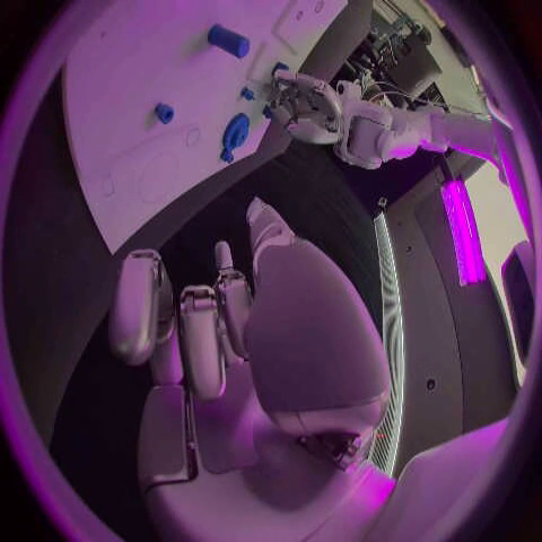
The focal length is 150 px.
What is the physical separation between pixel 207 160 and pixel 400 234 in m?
2.368

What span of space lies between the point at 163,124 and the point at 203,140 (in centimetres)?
8.8

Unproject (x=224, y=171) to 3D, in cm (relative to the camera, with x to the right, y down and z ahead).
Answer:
(-10.3, -19.5, 33.3)

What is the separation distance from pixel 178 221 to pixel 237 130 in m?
0.195

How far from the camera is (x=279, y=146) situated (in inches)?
22.13

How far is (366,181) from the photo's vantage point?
1.978 m

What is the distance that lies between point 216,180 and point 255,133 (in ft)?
0.433

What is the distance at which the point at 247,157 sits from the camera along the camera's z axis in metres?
0.391

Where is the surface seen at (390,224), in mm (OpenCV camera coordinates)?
(1916, -578, 1853)

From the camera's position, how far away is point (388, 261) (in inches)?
60.20

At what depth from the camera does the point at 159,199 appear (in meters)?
0.181

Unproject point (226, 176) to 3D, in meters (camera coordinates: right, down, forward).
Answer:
(-0.105, -0.198, 0.363)

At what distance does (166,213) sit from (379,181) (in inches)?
111.66

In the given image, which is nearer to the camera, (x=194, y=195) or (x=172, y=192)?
(x=172, y=192)

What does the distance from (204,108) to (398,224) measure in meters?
2.561

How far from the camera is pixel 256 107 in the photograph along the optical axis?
229 millimetres

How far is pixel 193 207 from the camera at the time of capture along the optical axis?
319 millimetres

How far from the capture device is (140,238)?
20.1 centimetres

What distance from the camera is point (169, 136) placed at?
0.411 ft
